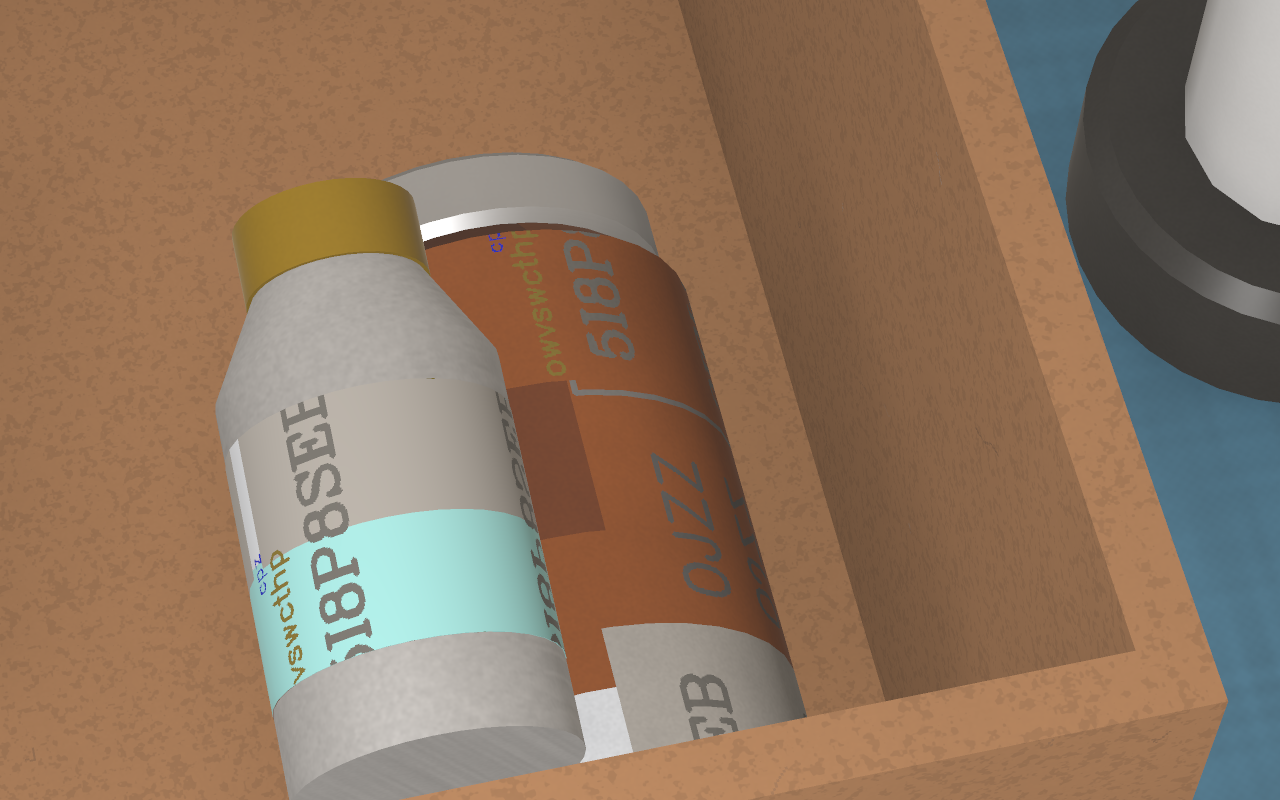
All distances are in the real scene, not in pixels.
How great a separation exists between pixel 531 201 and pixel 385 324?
3.14 inches

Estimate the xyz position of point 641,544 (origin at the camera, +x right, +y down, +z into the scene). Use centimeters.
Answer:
(0.0, 2.4, 61.9)

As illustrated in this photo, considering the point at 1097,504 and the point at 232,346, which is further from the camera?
the point at 232,346

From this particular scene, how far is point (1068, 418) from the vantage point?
52.5 cm

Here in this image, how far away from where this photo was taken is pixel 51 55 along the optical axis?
75.5 centimetres

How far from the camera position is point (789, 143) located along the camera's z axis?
678 mm

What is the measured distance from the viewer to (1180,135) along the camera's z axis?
71.4cm

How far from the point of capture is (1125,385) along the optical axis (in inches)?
28.59

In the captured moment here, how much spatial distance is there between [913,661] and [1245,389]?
10.4 cm

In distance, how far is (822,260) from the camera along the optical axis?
0.669m

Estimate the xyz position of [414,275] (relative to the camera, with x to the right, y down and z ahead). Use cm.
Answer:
(-3.5, -2.0, 59.6)

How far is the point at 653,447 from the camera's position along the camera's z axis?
0.632 meters

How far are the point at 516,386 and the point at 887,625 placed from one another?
0.287 ft

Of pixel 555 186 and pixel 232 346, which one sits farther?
pixel 232 346

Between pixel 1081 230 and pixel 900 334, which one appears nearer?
pixel 900 334

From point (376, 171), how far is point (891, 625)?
14.8 centimetres

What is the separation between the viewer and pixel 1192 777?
52.3cm
